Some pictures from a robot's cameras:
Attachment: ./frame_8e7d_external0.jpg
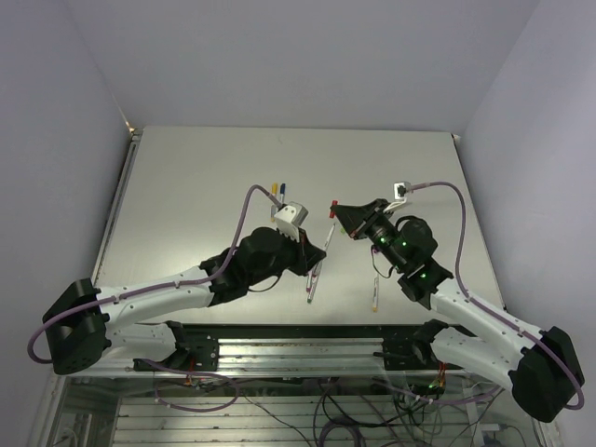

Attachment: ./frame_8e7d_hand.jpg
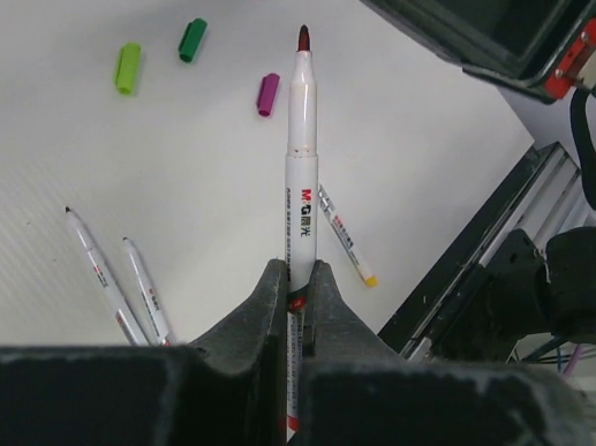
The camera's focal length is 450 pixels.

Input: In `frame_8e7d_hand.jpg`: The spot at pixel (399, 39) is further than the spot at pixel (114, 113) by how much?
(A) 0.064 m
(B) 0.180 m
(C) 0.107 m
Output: B
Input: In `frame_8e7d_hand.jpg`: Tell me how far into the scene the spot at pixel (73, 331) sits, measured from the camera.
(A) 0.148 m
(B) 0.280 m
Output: B
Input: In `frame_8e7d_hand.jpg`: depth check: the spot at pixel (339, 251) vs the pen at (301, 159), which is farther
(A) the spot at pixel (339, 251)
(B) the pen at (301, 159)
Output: A
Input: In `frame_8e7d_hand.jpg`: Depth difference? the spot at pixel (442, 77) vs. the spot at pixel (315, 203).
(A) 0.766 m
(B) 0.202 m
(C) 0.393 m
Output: C
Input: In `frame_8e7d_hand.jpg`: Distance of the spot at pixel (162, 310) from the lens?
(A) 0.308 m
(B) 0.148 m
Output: A
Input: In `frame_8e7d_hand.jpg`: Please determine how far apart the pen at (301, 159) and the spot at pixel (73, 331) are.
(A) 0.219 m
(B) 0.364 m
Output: A
